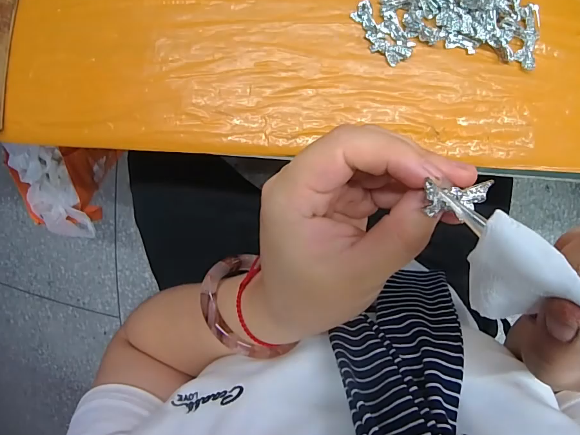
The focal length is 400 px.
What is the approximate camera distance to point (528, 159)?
27.0 cm

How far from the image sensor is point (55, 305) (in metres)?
1.17

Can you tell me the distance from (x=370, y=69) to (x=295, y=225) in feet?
0.56

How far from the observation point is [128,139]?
28.6 centimetres

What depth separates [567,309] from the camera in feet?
0.28

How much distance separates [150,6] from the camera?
0.888 ft

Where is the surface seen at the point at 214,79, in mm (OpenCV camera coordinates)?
(-58, -100, 277)

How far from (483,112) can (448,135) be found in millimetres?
35

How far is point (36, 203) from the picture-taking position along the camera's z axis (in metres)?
0.70

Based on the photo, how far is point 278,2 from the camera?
0.871 feet

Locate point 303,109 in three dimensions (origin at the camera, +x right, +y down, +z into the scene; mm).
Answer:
(9, -77, 275)

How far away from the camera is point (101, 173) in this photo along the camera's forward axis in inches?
32.09

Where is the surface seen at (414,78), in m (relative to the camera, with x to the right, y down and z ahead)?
(0.090, -0.101, 0.267)

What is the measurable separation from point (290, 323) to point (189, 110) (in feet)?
0.58

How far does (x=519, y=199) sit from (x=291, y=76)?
97.9cm

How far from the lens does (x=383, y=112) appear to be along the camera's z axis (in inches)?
10.75

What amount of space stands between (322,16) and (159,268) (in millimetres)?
378
